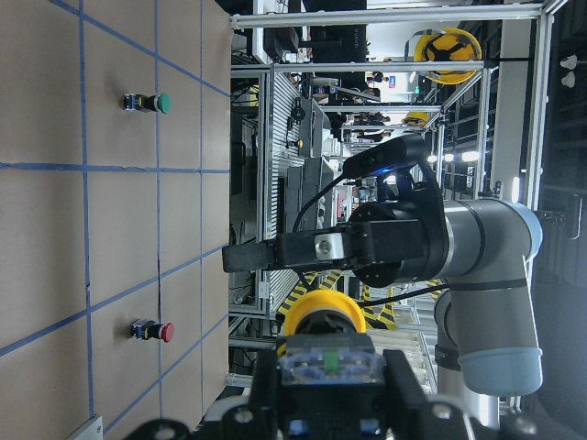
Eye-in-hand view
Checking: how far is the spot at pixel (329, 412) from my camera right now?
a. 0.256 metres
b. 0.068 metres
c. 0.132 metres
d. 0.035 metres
c. 0.132 metres
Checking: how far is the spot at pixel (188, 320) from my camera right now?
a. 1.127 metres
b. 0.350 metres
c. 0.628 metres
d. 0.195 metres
a. 1.127 metres
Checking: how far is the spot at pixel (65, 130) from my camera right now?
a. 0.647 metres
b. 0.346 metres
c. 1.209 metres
a. 0.647 metres
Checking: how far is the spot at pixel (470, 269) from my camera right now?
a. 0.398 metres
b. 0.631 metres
a. 0.398 metres
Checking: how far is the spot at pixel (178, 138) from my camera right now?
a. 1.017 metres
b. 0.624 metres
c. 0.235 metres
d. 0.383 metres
a. 1.017 metres
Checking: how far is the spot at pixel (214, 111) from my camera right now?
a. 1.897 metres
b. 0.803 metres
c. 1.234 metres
c. 1.234 metres
